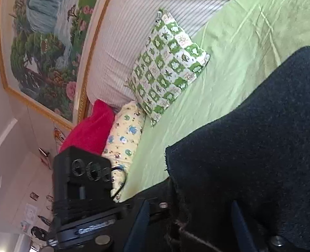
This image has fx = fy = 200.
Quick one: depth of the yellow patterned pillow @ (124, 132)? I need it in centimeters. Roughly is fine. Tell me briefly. Approximately 79 cm.
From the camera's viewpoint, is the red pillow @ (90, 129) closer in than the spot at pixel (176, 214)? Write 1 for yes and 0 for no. 0
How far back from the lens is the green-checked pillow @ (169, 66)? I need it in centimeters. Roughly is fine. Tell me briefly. Maybe 55 cm.
